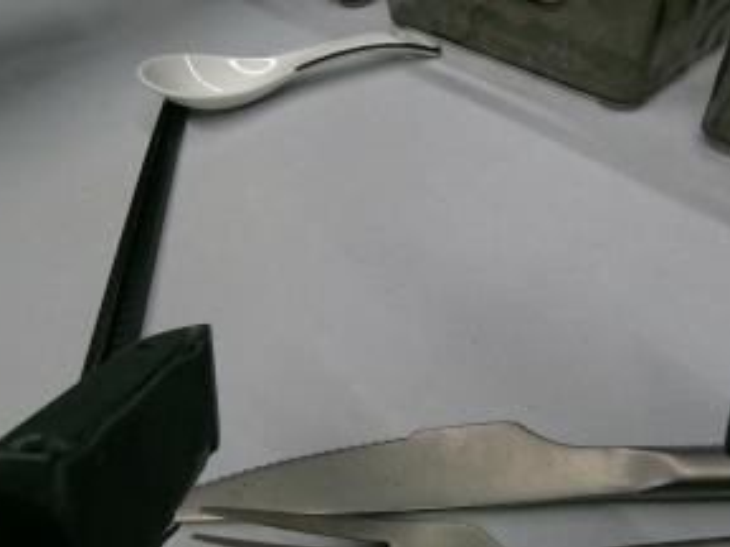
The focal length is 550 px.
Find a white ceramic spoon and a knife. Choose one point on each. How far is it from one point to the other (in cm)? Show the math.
White ceramic spoon: at (204, 82), depth: about 24.9 cm
Knife: at (477, 464), depth: about 12.9 cm
Offset across the image: about 17.7 cm
Depth offset = 24.9 - 12.9 = 12.0 cm
Total distance = sqrt(offset across the image^2 + depth offset^2) = sqrt(17.7^2 + 12.0^2) = 21.4 cm
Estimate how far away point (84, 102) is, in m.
0.280
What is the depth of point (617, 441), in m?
0.129
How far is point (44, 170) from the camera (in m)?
0.242
